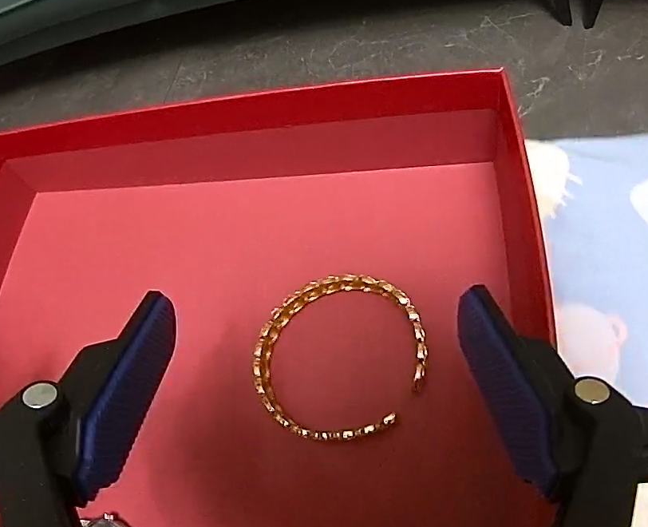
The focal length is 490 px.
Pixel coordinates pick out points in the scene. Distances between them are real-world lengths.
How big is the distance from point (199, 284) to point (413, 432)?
0.098 m

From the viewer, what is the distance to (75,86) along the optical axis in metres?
0.973

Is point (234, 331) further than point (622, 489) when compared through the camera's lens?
Yes

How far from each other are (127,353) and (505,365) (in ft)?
0.246

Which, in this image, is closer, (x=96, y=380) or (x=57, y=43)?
(x=96, y=380)

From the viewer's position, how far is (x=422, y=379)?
15.5 centimetres

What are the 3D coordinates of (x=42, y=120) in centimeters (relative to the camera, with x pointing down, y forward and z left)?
(-29.7, 95.4, 64.5)

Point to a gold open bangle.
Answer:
(341, 356)

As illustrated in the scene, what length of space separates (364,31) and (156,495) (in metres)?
0.839

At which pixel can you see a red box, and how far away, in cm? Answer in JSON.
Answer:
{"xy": [524, 205], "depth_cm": 13.3}

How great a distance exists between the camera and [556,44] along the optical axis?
697 millimetres

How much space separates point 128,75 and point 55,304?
2.939 feet

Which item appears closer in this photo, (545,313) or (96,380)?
(96,380)

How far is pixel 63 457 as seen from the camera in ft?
0.228

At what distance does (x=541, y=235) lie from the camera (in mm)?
122

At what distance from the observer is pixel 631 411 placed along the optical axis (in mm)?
72

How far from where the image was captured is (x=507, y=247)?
0.538ft

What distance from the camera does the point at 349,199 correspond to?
7.49 inches

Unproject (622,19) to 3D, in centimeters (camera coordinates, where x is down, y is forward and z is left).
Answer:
(-40.4, 68.0, -54.4)
